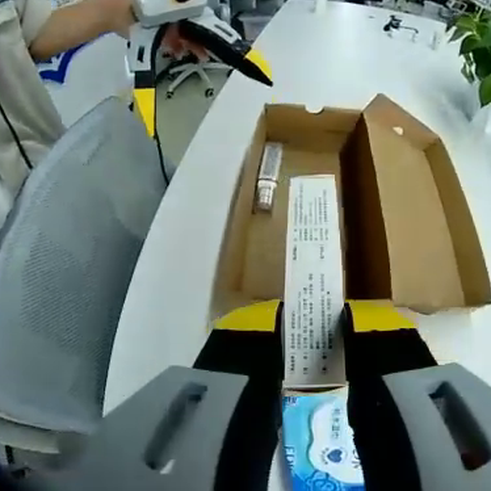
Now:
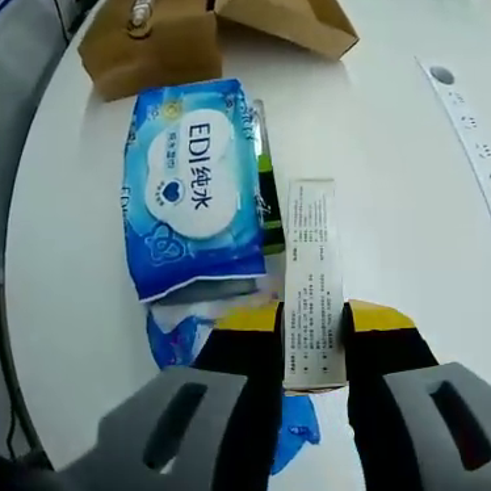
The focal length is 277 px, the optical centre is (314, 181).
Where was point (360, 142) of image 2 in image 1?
hidden
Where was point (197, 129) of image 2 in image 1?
hidden
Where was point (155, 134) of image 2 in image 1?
[316, 404]
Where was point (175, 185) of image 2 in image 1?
[337, 451]
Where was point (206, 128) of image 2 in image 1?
hidden
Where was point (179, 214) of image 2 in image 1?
[338, 470]
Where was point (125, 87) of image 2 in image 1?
hidden
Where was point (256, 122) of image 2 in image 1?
hidden
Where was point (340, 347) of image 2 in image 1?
on the gripper
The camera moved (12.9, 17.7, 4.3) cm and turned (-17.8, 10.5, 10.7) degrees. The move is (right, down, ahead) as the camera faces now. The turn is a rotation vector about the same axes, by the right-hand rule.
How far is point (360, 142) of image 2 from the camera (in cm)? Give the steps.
Match in image 1: hidden, so can't triangulate
Depth by eye ≈ 27.2 cm
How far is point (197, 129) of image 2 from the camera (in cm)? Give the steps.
Match in image 1: hidden, so can't triangulate
Depth by eye ≈ 21.0 cm
